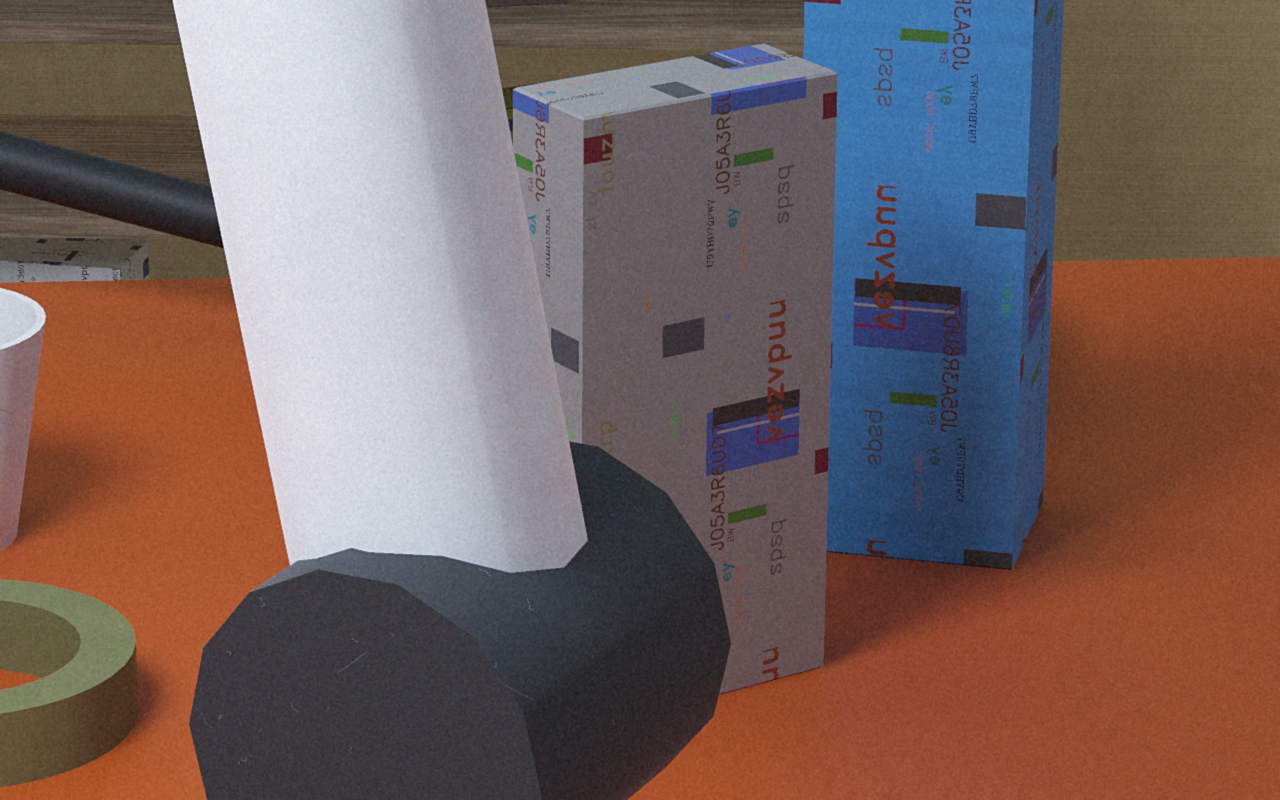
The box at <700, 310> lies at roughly 141 cm from the camera.
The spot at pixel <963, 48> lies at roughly 150 cm from the camera.
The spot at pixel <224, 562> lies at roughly 156 cm from the camera.
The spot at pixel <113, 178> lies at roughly 176 cm from the camera.
